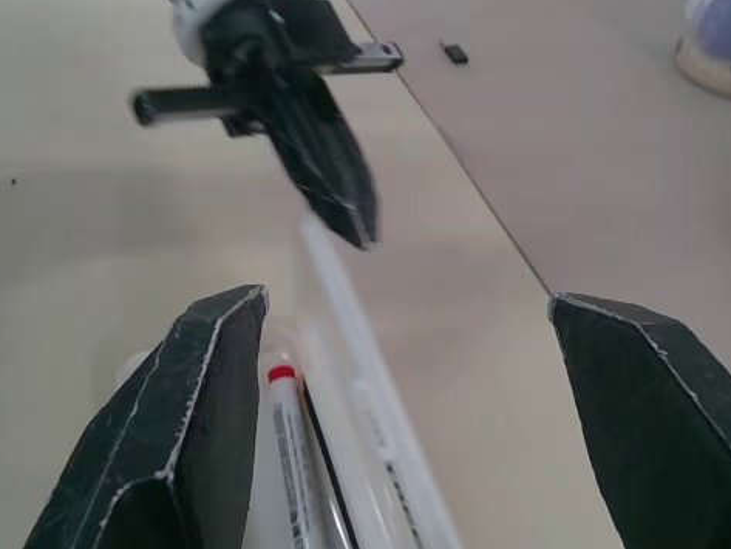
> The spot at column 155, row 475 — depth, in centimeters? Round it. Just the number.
6
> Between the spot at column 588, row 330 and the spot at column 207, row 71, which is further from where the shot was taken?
spot at column 207, row 71
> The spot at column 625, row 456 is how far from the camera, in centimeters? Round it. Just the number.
8
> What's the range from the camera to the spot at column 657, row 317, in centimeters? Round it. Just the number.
8
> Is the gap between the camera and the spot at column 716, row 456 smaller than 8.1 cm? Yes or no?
Yes.
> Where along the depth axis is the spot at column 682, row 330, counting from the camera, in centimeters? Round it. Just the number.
8
